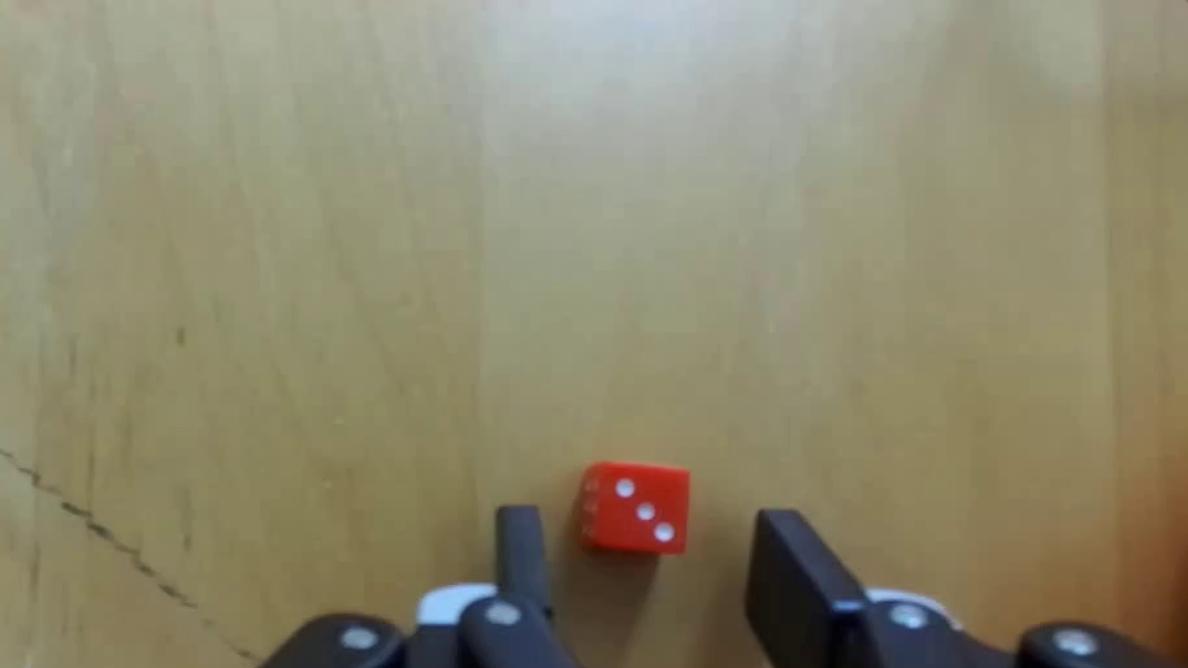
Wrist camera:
[request] How wide does the red die at (637, 507) measure? Give it in centimeters. No need to be exact. Don't use digits.
[reply] two centimetres
